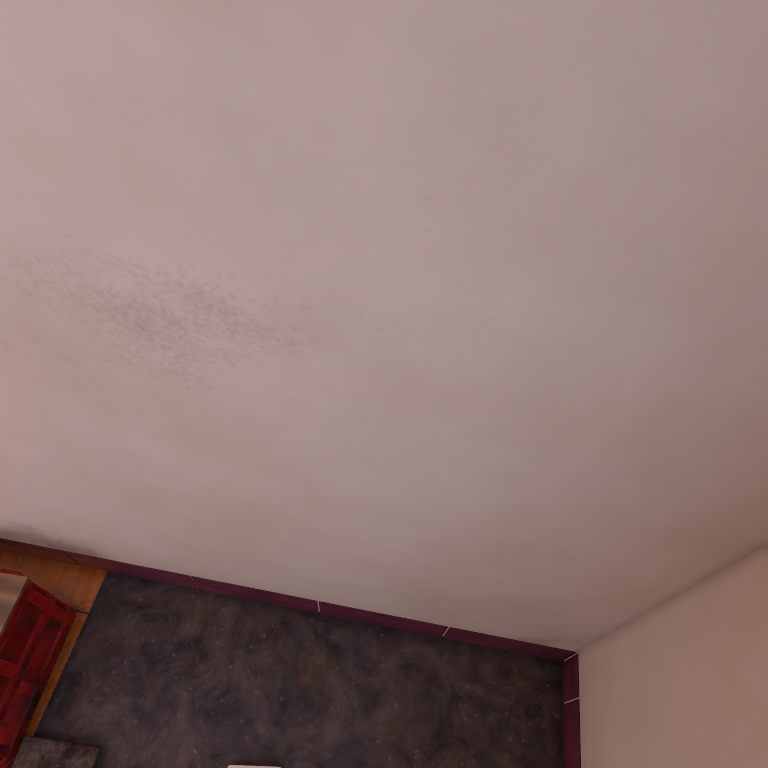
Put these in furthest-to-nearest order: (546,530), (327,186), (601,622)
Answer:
1. (601,622)
2. (546,530)
3. (327,186)

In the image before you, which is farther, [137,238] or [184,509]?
[184,509]

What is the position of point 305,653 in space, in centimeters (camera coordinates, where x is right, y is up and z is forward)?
(-18.2, -62.5, 133.5)

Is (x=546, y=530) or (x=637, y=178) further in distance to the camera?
(x=546, y=530)

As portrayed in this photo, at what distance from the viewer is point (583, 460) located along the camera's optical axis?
0.634m

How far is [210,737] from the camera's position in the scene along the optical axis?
122.9cm

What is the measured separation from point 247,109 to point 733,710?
34.15 inches

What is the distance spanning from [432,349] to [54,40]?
34.9cm

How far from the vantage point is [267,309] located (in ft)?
1.703

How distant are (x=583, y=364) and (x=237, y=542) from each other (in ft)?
2.569

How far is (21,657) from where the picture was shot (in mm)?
1161

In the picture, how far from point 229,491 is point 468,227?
2.027ft

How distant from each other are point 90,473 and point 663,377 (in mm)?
835

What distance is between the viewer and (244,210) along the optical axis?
432 millimetres

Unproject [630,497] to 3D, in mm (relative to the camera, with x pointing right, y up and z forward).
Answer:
(292, -134, 682)

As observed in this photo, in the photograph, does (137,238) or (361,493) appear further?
(361,493)

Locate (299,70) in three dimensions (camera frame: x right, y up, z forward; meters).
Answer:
(-0.050, 0.185, 0.340)

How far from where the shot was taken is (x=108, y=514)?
41.94 inches

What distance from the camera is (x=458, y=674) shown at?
1.331 metres

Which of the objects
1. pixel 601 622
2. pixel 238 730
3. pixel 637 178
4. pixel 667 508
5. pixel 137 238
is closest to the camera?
pixel 637 178

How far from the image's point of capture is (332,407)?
24.95 inches

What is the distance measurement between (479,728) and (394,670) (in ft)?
0.719

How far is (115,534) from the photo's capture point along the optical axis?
45.67 inches
